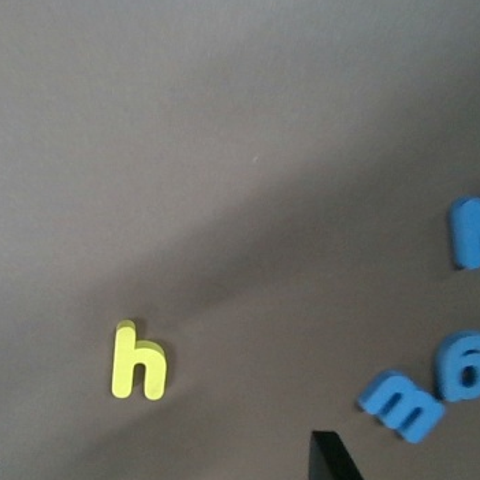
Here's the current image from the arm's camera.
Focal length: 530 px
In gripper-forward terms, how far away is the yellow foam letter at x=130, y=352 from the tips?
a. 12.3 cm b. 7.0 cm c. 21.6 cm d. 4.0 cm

b.

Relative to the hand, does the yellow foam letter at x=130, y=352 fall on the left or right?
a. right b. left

b.

